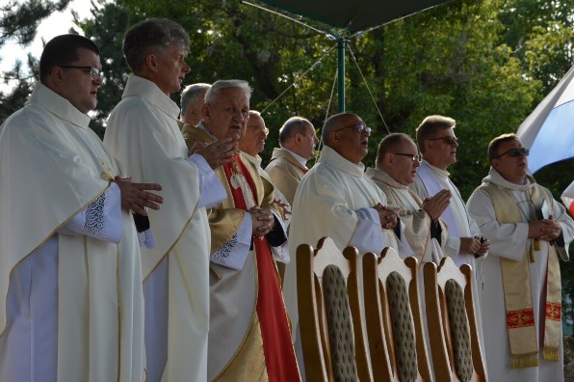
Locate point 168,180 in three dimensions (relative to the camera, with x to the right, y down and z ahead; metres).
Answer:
(-0.51, -0.04, 4.56)

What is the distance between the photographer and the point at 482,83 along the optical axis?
69.1 ft

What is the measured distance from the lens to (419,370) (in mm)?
4313

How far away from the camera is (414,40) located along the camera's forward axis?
753 inches

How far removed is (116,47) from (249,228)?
10.5m

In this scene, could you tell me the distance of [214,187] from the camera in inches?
183

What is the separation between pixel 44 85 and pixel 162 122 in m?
0.69

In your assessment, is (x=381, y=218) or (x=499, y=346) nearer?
(x=381, y=218)

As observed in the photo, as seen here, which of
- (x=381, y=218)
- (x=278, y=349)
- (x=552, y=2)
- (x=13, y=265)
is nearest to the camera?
(x=13, y=265)

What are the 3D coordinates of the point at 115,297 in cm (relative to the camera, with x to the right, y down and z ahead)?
(-65, 40, 399)

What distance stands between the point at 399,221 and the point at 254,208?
53.3 inches

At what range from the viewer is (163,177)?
15.0 feet

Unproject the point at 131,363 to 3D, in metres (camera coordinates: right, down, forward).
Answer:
(-0.59, 0.65, 4.00)

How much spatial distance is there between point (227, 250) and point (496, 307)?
2.89m

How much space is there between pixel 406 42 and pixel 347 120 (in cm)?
1291

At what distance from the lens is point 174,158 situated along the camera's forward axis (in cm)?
459

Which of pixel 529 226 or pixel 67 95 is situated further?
pixel 529 226

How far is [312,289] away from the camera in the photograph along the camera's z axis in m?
3.78

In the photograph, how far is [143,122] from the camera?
15.3 feet

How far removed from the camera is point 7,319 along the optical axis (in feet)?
12.4

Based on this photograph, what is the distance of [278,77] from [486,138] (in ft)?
14.1

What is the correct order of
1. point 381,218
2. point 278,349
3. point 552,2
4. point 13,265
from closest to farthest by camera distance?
point 13,265
point 278,349
point 381,218
point 552,2
